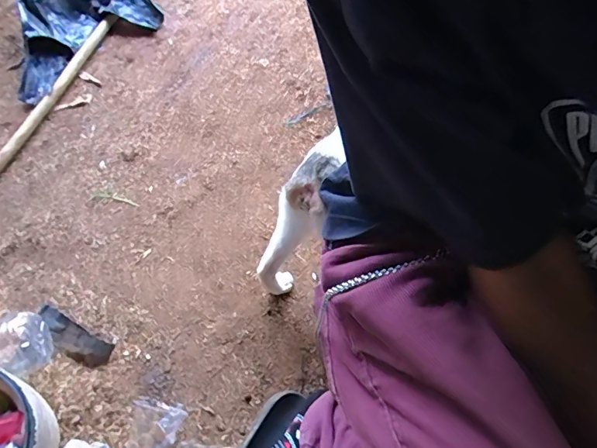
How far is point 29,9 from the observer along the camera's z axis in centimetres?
99.0

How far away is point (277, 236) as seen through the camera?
0.613 m

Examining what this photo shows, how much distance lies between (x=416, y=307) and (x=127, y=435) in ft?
1.599

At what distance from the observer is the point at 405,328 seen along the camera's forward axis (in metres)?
0.321

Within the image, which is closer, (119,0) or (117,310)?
(117,310)

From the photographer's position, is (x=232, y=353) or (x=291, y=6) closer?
(x=232, y=353)

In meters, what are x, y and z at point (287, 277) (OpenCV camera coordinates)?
(-0.018, 0.086, 0.733)

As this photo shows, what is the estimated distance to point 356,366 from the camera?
1.234 feet

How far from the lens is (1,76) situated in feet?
3.252

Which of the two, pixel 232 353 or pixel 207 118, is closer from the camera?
pixel 232 353

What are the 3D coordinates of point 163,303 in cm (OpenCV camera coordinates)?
(-21.4, 12.7, 71.7)

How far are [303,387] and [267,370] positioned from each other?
59 millimetres

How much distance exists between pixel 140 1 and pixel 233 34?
0.829 feet

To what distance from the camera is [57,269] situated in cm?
74.8

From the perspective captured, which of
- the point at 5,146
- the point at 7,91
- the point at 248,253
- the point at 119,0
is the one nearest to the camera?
the point at 248,253

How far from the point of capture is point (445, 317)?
32.1 centimetres

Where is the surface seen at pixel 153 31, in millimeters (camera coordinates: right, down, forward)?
(-344, -459, 1071)

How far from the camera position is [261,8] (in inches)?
43.81

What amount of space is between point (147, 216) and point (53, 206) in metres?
0.177

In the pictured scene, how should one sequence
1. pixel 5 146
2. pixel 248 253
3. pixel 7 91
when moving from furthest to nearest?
1. pixel 7 91
2. pixel 5 146
3. pixel 248 253

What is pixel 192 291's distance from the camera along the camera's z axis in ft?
2.385

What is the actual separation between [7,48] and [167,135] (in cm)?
49.9

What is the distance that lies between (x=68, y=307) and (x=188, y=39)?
0.673 metres
